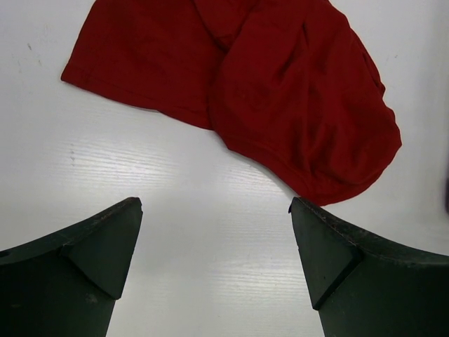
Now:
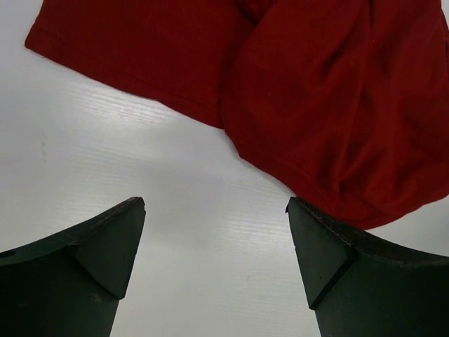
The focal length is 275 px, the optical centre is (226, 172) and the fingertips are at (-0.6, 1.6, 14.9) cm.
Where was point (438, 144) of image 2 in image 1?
[374, 122]
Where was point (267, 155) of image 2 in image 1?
[249, 143]
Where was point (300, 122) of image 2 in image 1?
[269, 113]
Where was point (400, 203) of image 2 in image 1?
[359, 172]
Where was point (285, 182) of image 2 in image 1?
[266, 165]
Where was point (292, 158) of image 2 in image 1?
[268, 142]
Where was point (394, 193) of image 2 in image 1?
[352, 164]
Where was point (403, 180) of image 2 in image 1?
[356, 153]
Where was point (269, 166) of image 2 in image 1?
[252, 152]
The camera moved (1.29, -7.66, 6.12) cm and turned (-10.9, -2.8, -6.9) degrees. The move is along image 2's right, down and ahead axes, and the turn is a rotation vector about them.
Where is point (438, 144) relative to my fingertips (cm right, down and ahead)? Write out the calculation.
In image 1: (374, 122)
Lens distortion: small
Without the rotation = (374, 122) rotated by (10.9, 2.8, 6.9) degrees = (408, 84)
Disparity in y = 84 - 144 = -60 px
Pixels from centre = 84 - 172 = -88 px
Depth = (focal length * move down - pixels from centre * move ahead) / disparity = (275 * (-7.66) - (-88) * 6.12) / (-60) = (-2106.5 - (-538.56)) / (-60) = -1567.94 / (-60) = 26.1 cm
Right of the camera ~ 20.4 cm
Down from the camera ~ -2.7 cm
From the fingertips = (right, down, depth) - fingertips = (20.4, -2.7, 26.1) - (-0.6, 1.6, 14.9) = (21.0, -4.3, 11.2) cm
Between the fingers? no
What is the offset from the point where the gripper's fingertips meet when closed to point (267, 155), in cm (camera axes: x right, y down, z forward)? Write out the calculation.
In image 1: (249, 143)
Lens distortion: small
Without the rotation = (249, 143) rotated by (10.9, 2.8, 6.9) degrees = (270, 92)
Disparity in y = 92 - 155 = -63 px
Pixels from centre = 92 - 172 = -80 px
Depth = (focal length * move down - pixels from centre * move ahead) / disparity = (275 * (-7.66) - (-80) * 6.12) / (-63) = (-2106.5 - (-489.6)) / (-63) = -1616.9 / (-63) = 25.7 cm
Right of the camera = (x - centre x) * depth / focal length = (267 - 226) * 25.7 / 275 = 3.8 cm
Down from the camera = (y - centre y) * depth / focal length = (155 - 172) * 25.7 / 275 = -1.6 cm
From the fingertips = (right, down, depth) - fingertips = (3.8, -1.6, 25.7) - (-0.6, 1.6, 14.9) = (4.4, -3.2, 10.8) cm
Between the fingers? no
